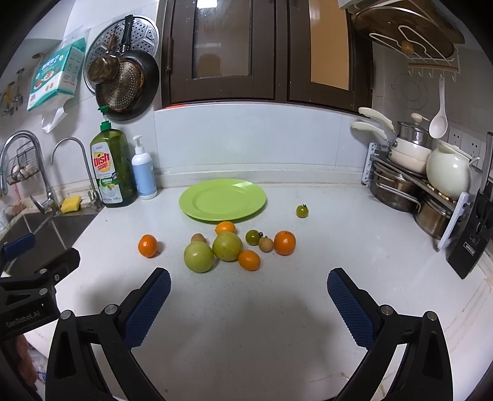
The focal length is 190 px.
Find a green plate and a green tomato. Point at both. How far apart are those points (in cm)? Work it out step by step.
Green plate: at (221, 199), depth: about 48.7 cm
Green tomato: at (199, 256), depth: about 27.2 cm
Offset in the image plane: about 9.9 cm
Depth offset = 48.7 - 27.2 = 21.5 cm
Straight-line distance = sqrt(offset in the image plane^2 + depth offset^2) = sqrt(9.9^2 + 21.5^2) = 23.7 cm
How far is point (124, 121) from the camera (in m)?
0.443
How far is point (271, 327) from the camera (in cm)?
21.2
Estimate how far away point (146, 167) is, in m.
0.449
